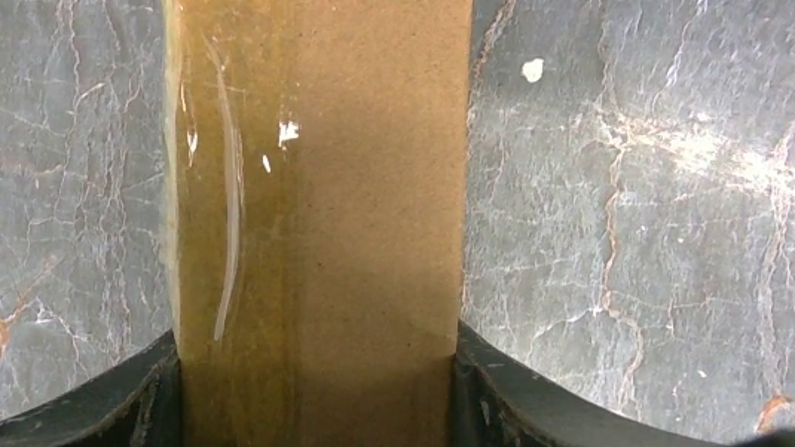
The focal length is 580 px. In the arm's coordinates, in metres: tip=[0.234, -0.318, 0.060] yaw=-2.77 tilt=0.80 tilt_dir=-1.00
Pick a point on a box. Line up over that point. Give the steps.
Box: at (317, 64)
Where the gripper would land: (319, 319)
Gap right in the image ≈ 0.009 m
Gap up in the image ≈ 0.054 m
Image right, in the arm's axes = (cos(yaw), sin(yaw)) = (cos(-2.77), sin(-2.77)) = (-0.932, -0.363)
Image up, in the arm's axes = (-sin(yaw), cos(yaw)) = (0.363, -0.932)
Move = gap right × image right + gap up × image up = 0.009 × (-0.932, -0.363) + 0.054 × (0.363, -0.932) = (0.011, -0.054) m
Target = tip + move = (0.234, -0.318) + (0.011, -0.054) = (0.245, -0.372) m
Distance to move = √(0.011² + (-0.054)²) = 0.055 m
Lined up before the move (within 0.02 m)? 0.055 ≥ 0.02, so no
